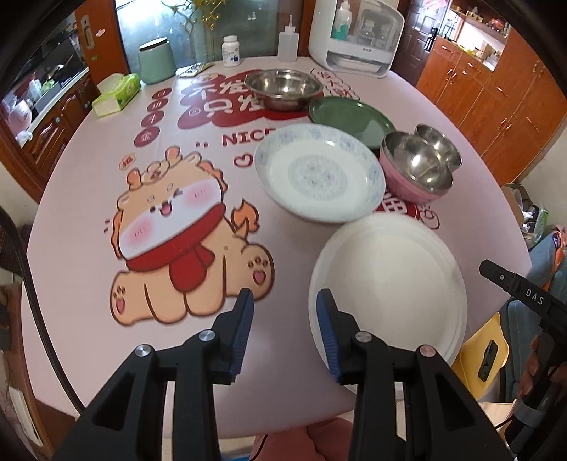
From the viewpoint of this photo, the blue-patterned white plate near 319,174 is two hundred ninety millimetres away.
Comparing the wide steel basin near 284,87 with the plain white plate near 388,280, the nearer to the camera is the plain white plate.
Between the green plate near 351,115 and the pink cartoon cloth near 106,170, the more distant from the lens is the green plate.
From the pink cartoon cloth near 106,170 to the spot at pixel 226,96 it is two hundred eighty-nine millimetres.
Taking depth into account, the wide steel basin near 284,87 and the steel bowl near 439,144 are three hundred forty-three millimetres apart.
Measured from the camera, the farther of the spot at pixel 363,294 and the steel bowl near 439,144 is the steel bowl near 439,144.
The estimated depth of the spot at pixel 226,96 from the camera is three hundred eighty-seven millimetres.
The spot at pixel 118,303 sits two hundred millimetres from the camera.
